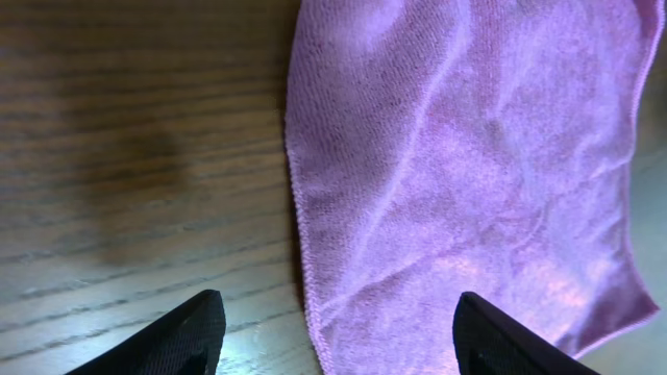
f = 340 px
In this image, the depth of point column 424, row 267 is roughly 19.2 cm.
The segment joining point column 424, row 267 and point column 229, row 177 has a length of 11.9 cm.
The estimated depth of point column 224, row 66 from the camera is 12.8 cm.
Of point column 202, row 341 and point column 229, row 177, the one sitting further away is point column 229, row 177.
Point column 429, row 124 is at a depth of 17.6 cm.
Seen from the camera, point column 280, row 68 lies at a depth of 13.8 cm.
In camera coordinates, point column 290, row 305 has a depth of 15.7 cm.
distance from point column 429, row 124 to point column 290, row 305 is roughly 11.4 cm
